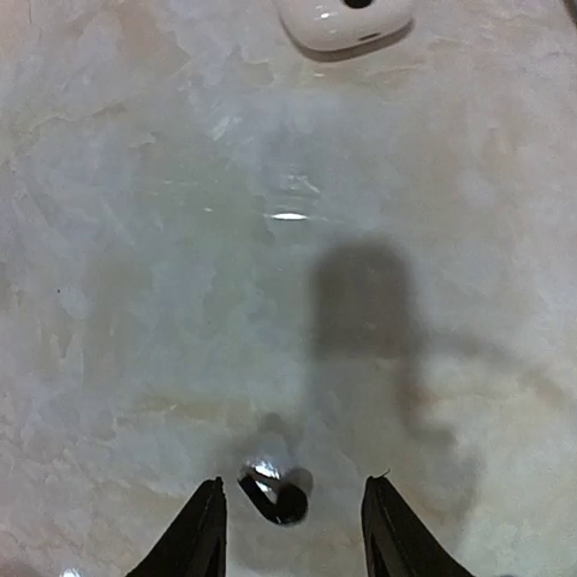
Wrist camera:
Is the small white case at <323, 24> left or right of the robot hand?
=> Right.
What advance is still needed to bring the fingertips level with the small white case at <323, 24>? Give it in centimetres. A rough figure will do. Don't use digits.
=> Ten centimetres.
To aim straight at the small white case at <323, 24>, how far up or down in the tool frame should the gripper travel? Give it in centimetres. A rough figure will do. Don't use digits.
=> Up twelve centimetres.
